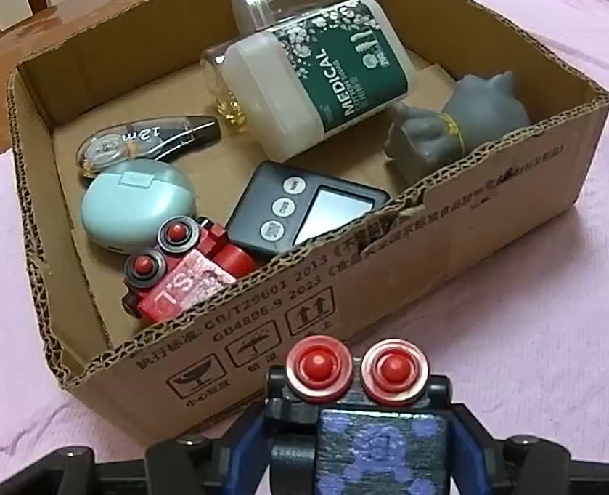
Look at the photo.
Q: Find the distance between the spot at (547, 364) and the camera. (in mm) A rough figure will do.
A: About 219 millimeters
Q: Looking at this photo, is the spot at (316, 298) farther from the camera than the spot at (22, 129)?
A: No
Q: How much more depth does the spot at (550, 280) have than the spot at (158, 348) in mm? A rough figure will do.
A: About 81 millimeters
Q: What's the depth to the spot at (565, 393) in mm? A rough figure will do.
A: About 210 millimeters
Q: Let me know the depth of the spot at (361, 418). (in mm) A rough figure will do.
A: About 131 millimeters
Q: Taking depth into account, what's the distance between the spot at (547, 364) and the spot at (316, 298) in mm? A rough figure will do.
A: About 112 millimeters
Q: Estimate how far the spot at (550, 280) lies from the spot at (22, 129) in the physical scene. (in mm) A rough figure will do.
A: About 285 millimeters
